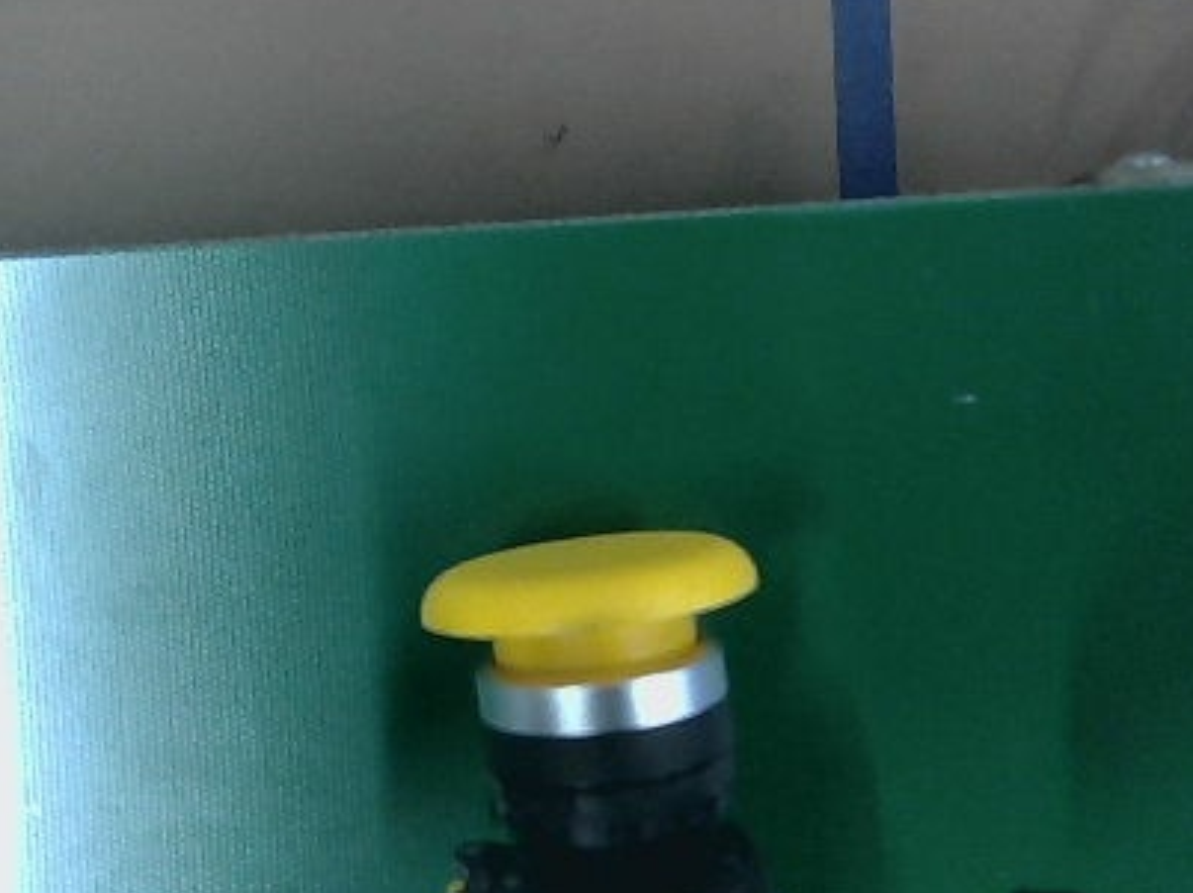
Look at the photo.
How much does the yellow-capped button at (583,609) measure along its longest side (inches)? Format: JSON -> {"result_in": 1.6}
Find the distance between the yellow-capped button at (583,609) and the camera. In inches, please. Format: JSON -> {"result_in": 6.4}
